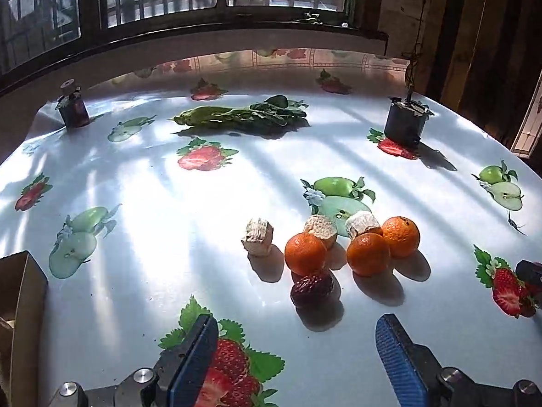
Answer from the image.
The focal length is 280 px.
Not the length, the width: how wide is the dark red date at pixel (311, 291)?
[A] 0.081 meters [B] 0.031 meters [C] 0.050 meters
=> [B] 0.031 meters
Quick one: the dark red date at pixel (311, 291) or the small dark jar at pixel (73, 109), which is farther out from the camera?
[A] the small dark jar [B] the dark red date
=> [A] the small dark jar
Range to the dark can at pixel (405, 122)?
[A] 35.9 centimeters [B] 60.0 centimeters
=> [A] 35.9 centimeters
